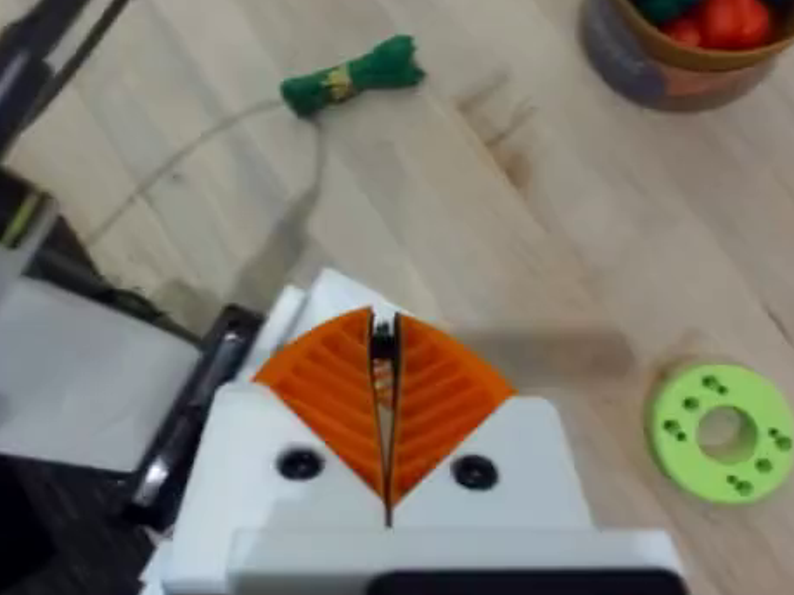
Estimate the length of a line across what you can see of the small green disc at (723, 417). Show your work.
Actual size ≈ 9.0 cm
Endpoints: (723, 364), (723, 502)
Apparent size = 502 - 364 = 138 px
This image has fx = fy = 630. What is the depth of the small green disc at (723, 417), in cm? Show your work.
Distance = focal length · actual size / apparent size = 630 · 9.0 / 138 = 41.1 cm
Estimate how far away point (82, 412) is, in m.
0.227
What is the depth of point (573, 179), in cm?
44.6
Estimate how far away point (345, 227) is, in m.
0.459
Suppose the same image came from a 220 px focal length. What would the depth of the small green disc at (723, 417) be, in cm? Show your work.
Distance = focal length · actual size / apparent size = 220 · 9.0 / 138 = 14.3 cm
